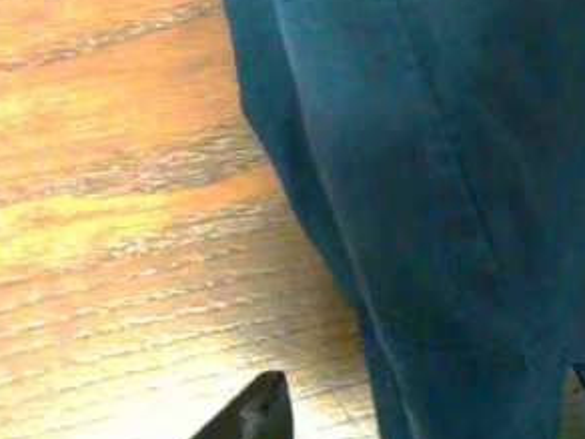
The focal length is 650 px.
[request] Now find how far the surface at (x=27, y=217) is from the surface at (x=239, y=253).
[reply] 4.8 cm
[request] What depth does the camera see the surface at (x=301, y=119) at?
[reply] 14.5 cm
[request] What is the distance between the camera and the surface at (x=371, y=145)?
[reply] 13.7 cm
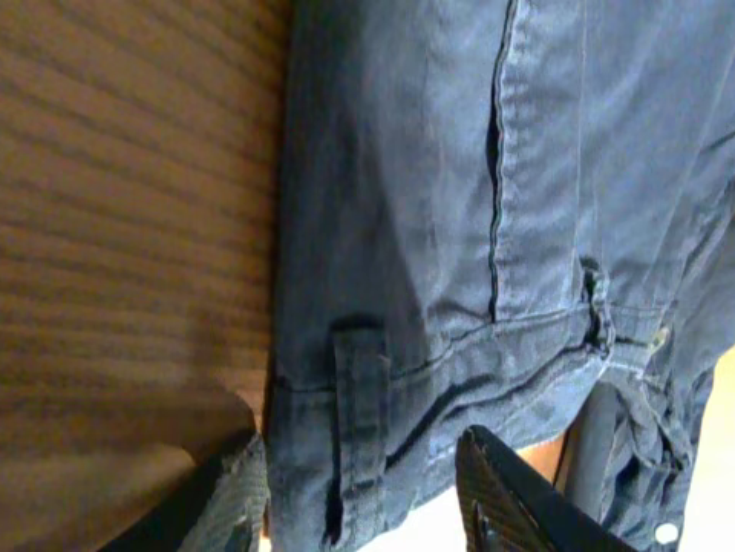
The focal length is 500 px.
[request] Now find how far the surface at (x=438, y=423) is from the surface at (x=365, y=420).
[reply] 2.9 cm
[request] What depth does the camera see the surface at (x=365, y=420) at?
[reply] 11.2 cm
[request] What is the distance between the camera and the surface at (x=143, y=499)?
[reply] 8.2 cm
